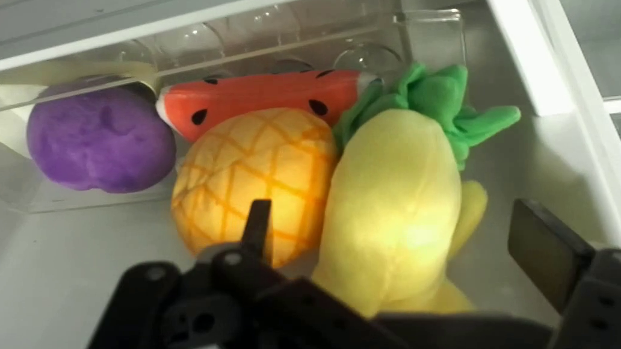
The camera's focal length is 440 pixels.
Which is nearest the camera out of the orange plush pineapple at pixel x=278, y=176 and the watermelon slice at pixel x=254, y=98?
The orange plush pineapple.
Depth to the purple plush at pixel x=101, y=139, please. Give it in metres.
Approximately 0.254 metres.
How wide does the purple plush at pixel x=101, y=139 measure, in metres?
Approximately 0.081 metres.
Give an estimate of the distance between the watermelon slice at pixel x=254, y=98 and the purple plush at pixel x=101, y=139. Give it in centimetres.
Approximately 9.1 centimetres.
